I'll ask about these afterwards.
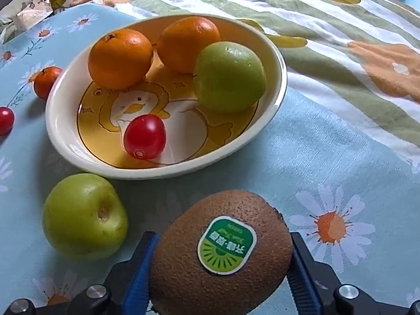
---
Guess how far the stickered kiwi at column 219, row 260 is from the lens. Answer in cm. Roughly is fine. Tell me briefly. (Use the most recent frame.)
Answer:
The distance between the lens and the stickered kiwi at column 219, row 260 is 9cm.
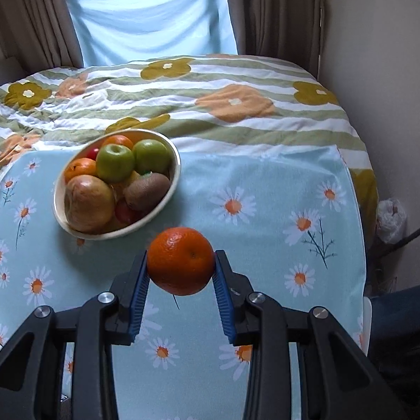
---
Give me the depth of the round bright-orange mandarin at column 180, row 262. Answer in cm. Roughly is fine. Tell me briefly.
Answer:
Along the camera's viewing axis, the round bright-orange mandarin at column 180, row 262 is 10cm out.
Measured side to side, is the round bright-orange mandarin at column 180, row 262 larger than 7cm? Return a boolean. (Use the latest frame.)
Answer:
False
